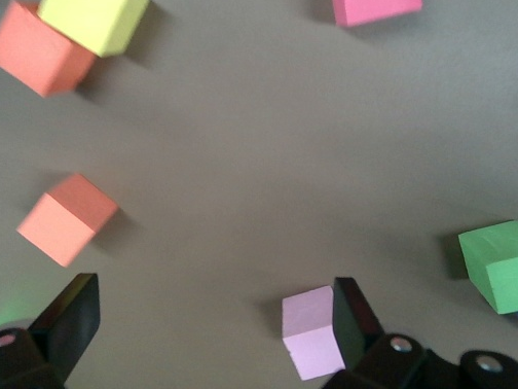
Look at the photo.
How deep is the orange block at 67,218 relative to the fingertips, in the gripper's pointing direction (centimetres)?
22.9
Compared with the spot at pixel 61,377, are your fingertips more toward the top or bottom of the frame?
top
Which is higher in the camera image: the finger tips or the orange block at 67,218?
the orange block at 67,218
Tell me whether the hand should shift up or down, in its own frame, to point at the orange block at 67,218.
down
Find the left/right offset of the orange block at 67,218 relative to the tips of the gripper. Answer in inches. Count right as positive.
-6.5
